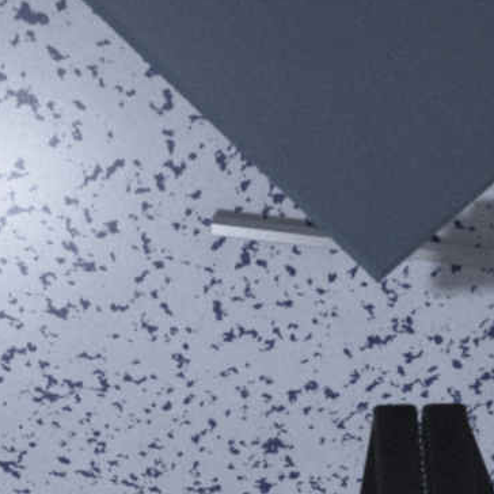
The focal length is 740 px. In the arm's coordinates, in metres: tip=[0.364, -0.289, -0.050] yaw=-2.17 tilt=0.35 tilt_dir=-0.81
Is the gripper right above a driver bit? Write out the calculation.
Driver bit: at (322, 242)
Spot straight below the gripper: (381, 285)
Offset right in the picture ≈ -0.012 m
Offset up in the picture ≈ 0.012 m
Picture right, in the arm's axes = (cos(yaw), sin(yaw)) = (cos(-2.17), sin(-2.17)) = (-0.564, -0.826)
Picture up, in the arm's axes = (-sin(yaw), cos(yaw)) = (0.826, -0.564)
Move = offset right × picture right + offset up × picture up = -0.012 × (-0.564, -0.826) + 0.012 × (0.826, -0.564) = (0.017, 0.003) m
New position = tip + move = (0.364, -0.289) + (0.017, 0.003) = (0.381, -0.286) m
Distance to move = √(0.017² + 0.003²) = 0.017 m
Lined up (within 0.02 m)? 0.017 < 0.02, so yes
